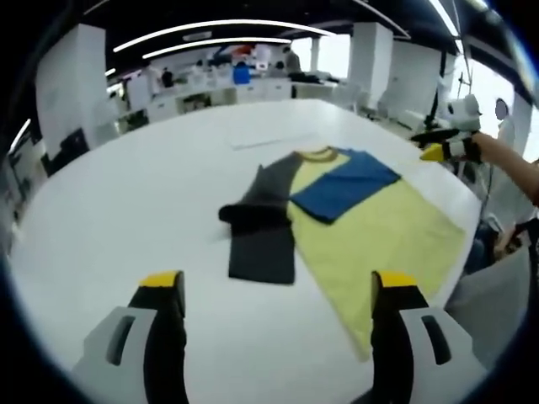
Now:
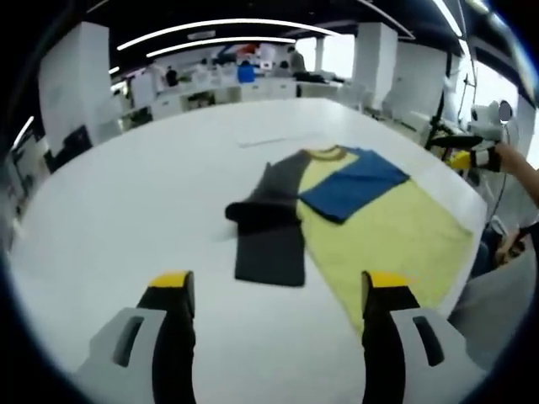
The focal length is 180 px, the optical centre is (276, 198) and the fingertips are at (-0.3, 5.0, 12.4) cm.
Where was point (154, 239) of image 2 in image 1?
[150, 241]
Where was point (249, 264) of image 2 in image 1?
[242, 264]
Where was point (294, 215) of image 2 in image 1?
[284, 216]
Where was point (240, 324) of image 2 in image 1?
[233, 321]
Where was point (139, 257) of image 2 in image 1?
[135, 259]
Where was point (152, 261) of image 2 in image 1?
[148, 262]
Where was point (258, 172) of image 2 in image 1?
[251, 175]
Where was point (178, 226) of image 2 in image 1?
[174, 229]
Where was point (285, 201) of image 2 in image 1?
[276, 203]
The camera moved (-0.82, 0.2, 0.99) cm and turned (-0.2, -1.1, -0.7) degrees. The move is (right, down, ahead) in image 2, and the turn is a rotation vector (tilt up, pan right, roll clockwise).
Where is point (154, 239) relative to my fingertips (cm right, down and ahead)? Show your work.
Same point in image 1: (150, 241)
Lens distortion: too large to triangulate
Depth ≈ 23.1 cm
Right of the camera ≈ -19.2 cm
Down from the camera ≈ 6.5 cm
Offset = (right, down, depth) - fingertips = (-19.2, 6.5, 23.1) - (-0.3, 5.0, 12.4) = (-18.9, 1.5, 10.7) cm
Between the fingers? no
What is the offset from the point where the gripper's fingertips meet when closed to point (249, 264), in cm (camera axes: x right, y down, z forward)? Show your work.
Same point in image 1: (242, 264)
Lens distortion: small
Without the rotation = (242, 264) rotated by (0.2, 1.1, 0.7) degrees = (245, 263)
Parallax in x = 245 - 249 = -4 px, too small to triangulate
Depth ≈ 21.3 cm
Right of the camera ≈ -3.4 cm
Down from the camera ≈ 8.4 cm
Offset = (right, down, depth) - fingertips = (-3.4, 8.4, 21.3) - (-0.3, 5.0, 12.4) = (-3.1, 3.4, 8.9) cm
Between the fingers? no
